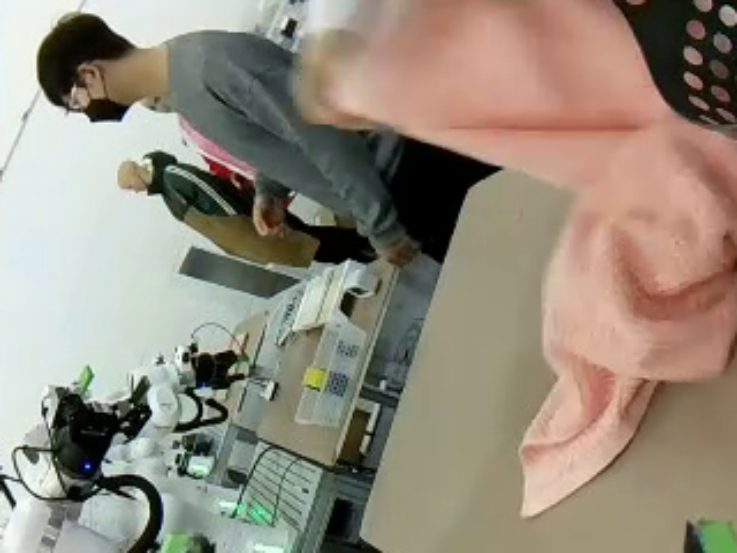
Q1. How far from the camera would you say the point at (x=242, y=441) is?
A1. The point at (x=242, y=441) sits about 308 cm away.

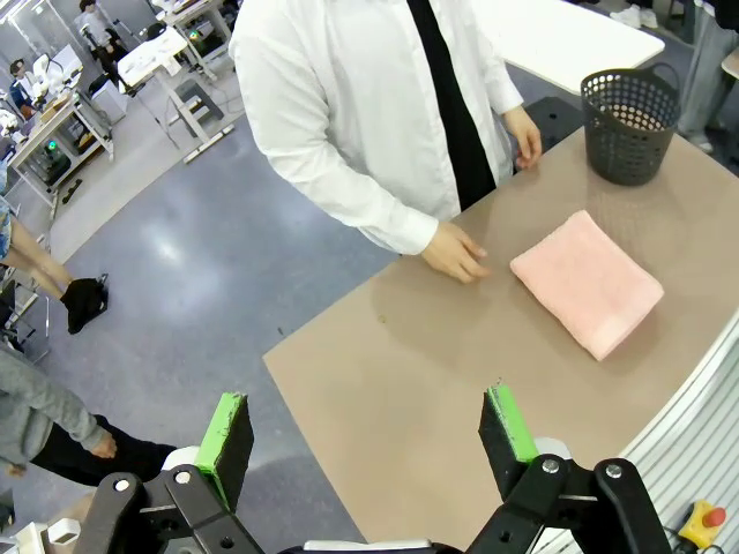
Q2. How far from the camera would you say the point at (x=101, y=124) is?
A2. The point at (x=101, y=124) sits about 391 cm away.

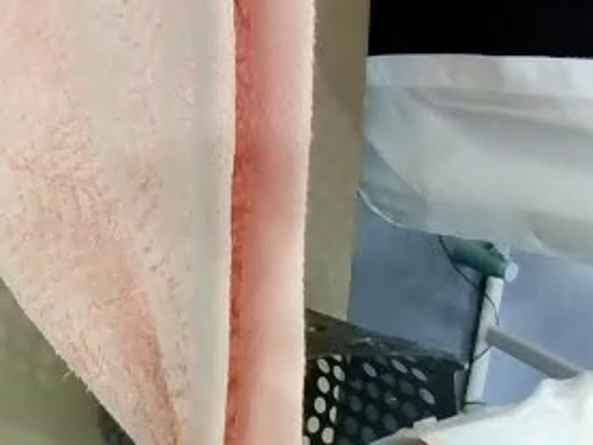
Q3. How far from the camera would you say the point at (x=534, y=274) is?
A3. The point at (x=534, y=274) sits about 224 cm away.

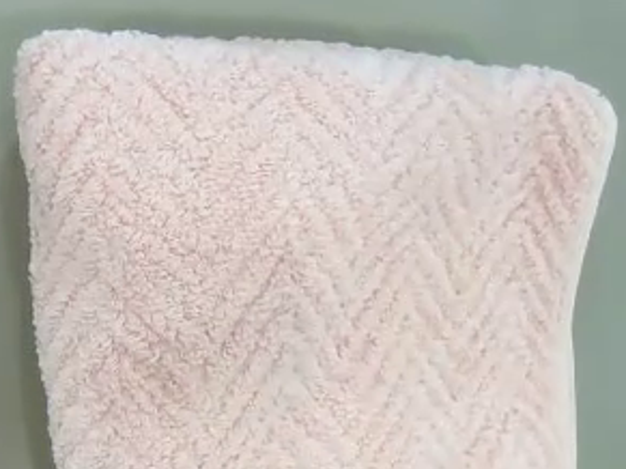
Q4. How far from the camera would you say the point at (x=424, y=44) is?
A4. The point at (x=424, y=44) sits about 32 cm away.

